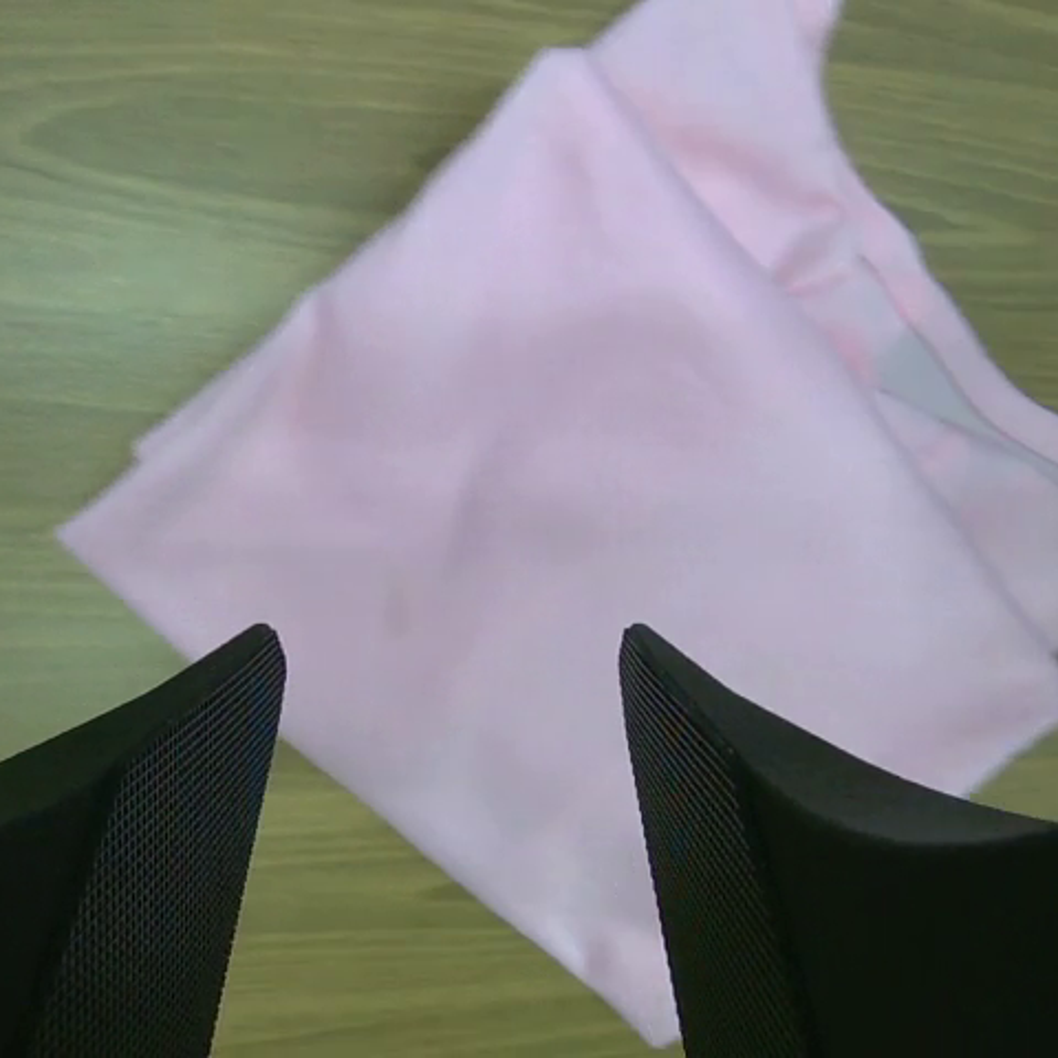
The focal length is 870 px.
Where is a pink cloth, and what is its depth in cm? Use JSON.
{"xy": [644, 373], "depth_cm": 23.1}
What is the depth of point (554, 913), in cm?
27.7
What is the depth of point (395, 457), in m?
0.239
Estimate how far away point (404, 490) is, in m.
0.241
